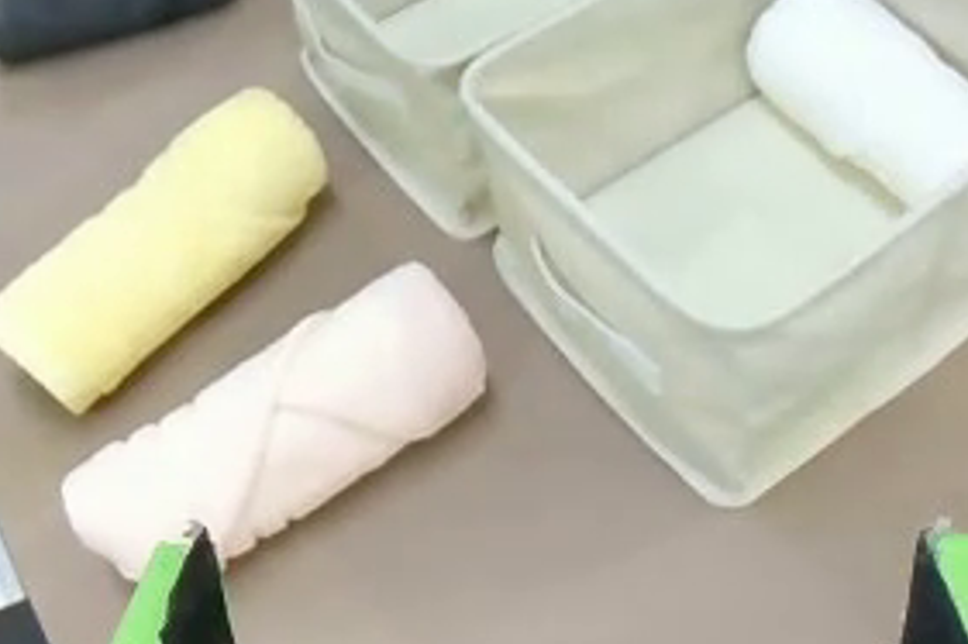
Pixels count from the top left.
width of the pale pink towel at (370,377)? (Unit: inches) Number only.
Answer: 3.1
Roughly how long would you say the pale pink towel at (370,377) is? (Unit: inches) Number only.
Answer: 8.5
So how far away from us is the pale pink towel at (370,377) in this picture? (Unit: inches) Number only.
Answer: 23.7
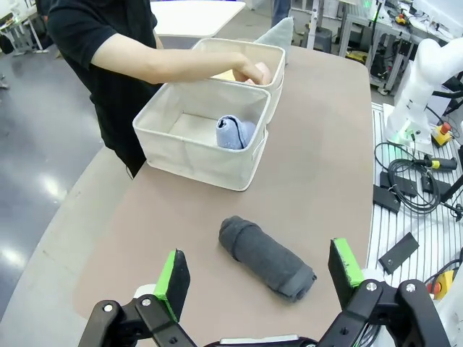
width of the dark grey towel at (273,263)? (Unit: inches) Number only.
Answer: 2.7
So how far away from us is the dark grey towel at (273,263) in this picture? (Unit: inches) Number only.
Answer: 17.6
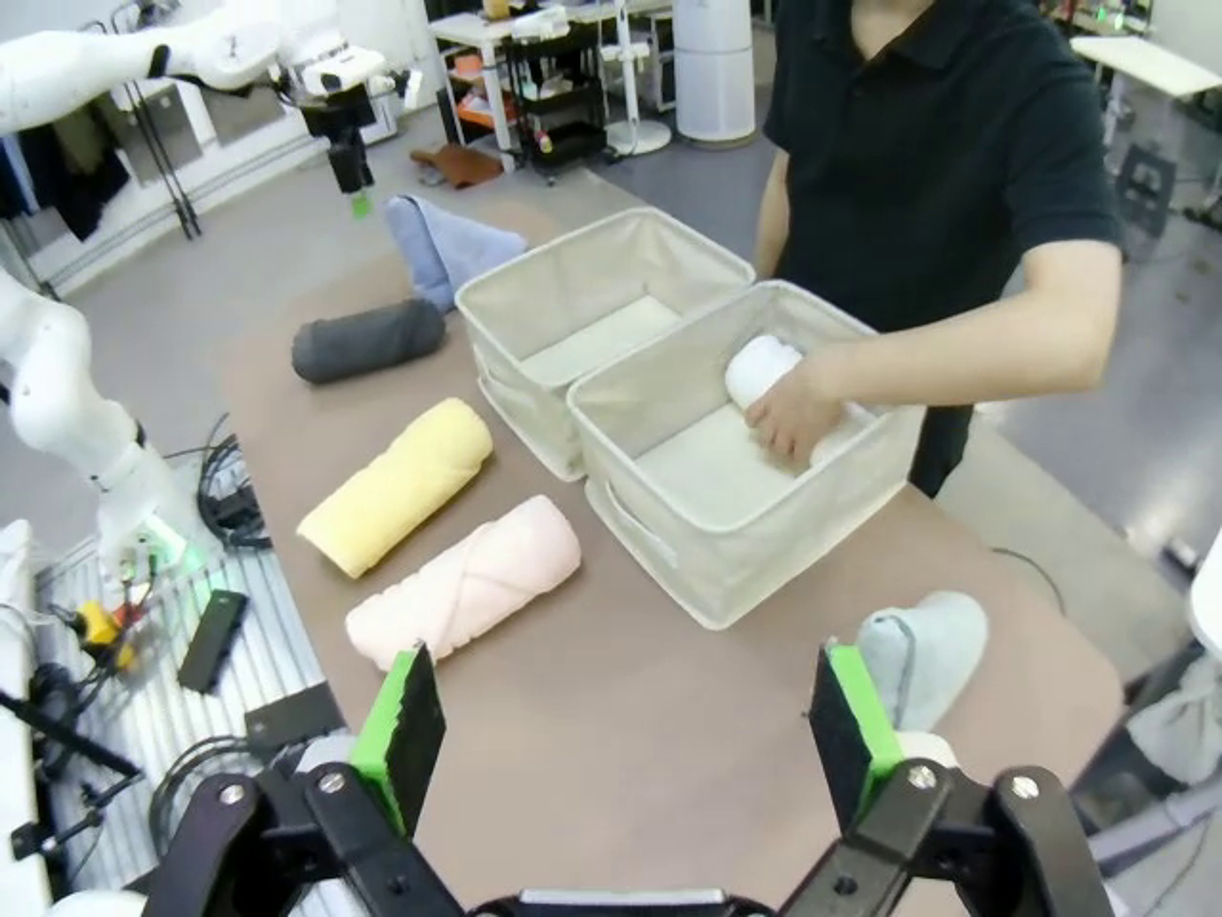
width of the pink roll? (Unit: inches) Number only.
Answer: 3.1
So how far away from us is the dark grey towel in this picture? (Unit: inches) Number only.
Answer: 33.5
